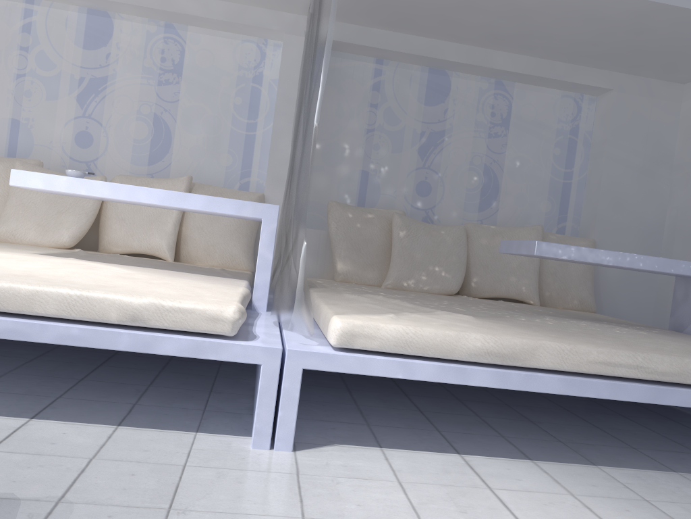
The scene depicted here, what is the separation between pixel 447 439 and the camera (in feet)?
6.75

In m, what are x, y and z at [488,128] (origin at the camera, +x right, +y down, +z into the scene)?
(0.98, -0.89, 4.09)

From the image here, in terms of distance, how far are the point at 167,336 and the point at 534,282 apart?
2.63 m

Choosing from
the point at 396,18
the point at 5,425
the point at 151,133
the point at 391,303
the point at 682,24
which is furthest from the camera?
the point at 151,133

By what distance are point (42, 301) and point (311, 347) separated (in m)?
0.76

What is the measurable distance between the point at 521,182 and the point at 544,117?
48 cm

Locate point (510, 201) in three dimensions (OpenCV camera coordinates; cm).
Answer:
(114, -40, 413)

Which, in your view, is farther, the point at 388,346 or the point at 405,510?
the point at 388,346

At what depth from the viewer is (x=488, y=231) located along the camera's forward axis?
3856 millimetres

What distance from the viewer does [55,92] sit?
12.2 feet

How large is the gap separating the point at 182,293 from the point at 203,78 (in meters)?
2.36

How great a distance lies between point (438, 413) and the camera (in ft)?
7.87

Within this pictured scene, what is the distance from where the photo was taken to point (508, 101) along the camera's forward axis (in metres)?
4.10

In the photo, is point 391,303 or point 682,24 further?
point 682,24

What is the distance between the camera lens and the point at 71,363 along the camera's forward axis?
95.8 inches

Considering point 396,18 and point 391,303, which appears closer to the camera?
point 391,303

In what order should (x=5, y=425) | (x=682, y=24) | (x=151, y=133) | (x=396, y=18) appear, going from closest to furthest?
(x=5, y=425)
(x=682, y=24)
(x=396, y=18)
(x=151, y=133)

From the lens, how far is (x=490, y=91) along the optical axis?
4081 millimetres

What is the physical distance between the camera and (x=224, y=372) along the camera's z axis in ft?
8.64

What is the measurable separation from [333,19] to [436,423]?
146 centimetres

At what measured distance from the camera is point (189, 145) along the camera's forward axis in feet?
12.6

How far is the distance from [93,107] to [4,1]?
0.81m

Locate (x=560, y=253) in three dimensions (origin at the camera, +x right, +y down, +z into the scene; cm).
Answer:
(96, -3, 268)
